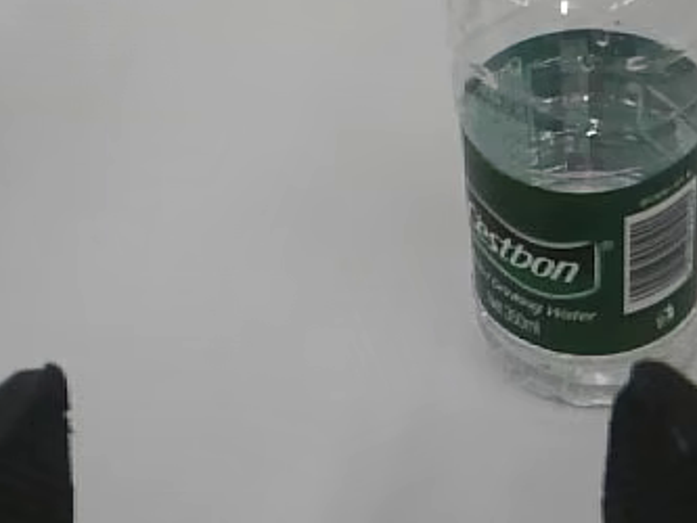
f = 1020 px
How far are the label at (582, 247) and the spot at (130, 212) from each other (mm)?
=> 186
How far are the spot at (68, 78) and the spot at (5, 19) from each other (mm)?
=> 75
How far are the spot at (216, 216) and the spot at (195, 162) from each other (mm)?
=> 35
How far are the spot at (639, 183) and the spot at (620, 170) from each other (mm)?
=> 5
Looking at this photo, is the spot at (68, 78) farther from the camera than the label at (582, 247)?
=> Yes
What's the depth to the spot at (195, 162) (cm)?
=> 38.2
